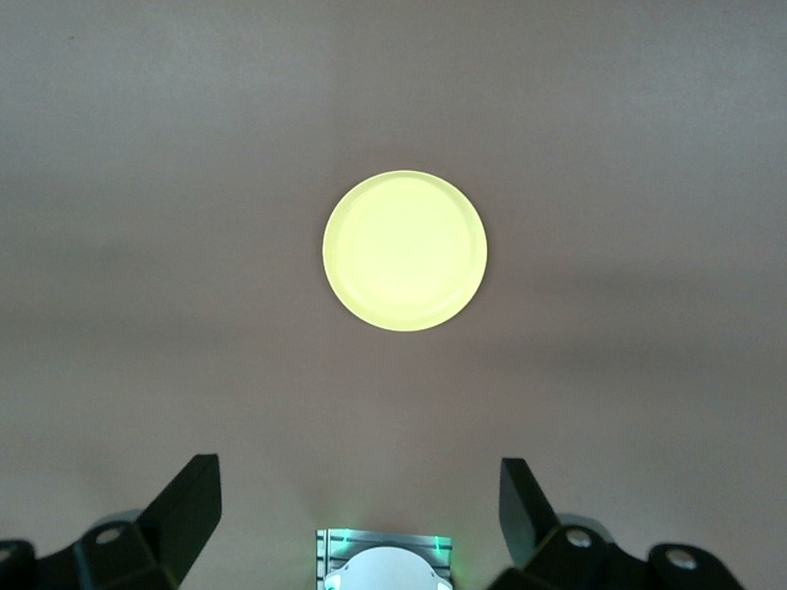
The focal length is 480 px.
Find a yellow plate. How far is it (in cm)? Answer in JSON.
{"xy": [406, 239], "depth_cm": 54.9}
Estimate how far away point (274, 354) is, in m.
0.60
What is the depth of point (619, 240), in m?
0.54
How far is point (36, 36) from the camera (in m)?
0.50
